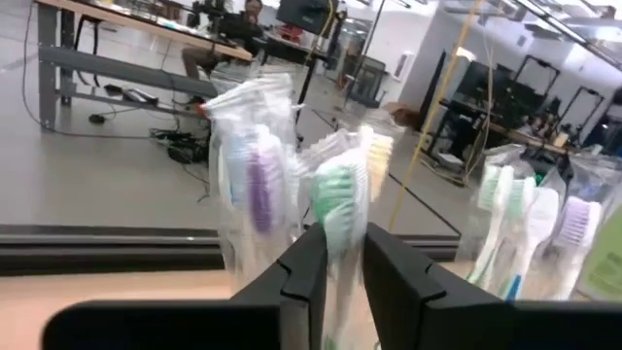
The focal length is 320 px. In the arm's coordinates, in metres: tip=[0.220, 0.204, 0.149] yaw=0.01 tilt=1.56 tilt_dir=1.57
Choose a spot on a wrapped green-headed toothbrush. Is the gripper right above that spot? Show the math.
Wrapped green-headed toothbrush: pixel (334, 194)
Where the gripper would land: (342, 232)
Error right in the image ≈ -0.009 m
Error up in the image ≈ -0.005 m (measured in the arm's xy plane; from this camera angle, the point appears above the landing spot)
Image right, in the arm's axes = (cos(yaw), sin(yaw)) = (cos(0.01), sin(0.01)) = (1.000, 0.010)
Image up, in the arm's axes = (-sin(yaw), cos(yaw)) = (-0.010, 1.000)
Move = error right × image right + error up × image up = -0.009 × (1.000, 0.010) + (-0.005) × (-0.010, 1.000) = (-0.009, -0.005) m
Goal = tip + move = (0.220, 0.204) + (-0.009, -0.005) = (0.211, 0.199) m
Length of the move = √((-0.009)² + (-0.005)²) = 0.010 m
Lined up (within 0.02 m)? 0.010 < 0.02, so yes
